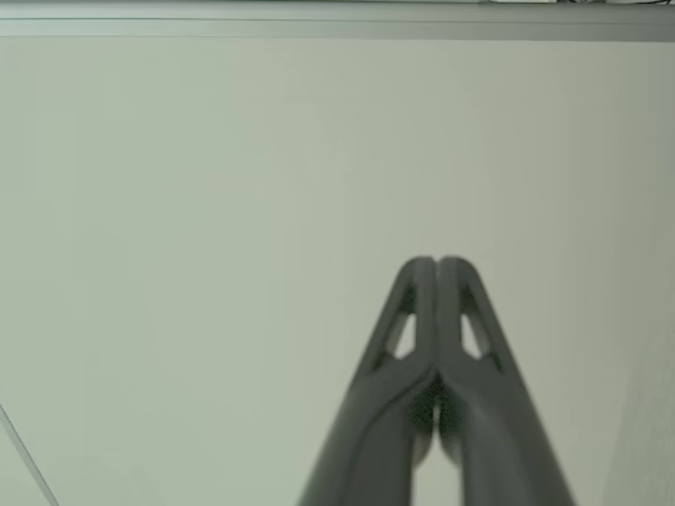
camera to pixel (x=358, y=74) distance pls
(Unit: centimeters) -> 71.0 cm
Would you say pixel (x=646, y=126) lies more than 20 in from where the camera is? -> Yes
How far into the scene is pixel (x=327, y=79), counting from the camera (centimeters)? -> 72.3 cm
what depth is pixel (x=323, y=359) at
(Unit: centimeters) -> 99.6 cm
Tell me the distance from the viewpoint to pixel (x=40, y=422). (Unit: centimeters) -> 126.0 cm
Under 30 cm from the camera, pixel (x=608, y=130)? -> No
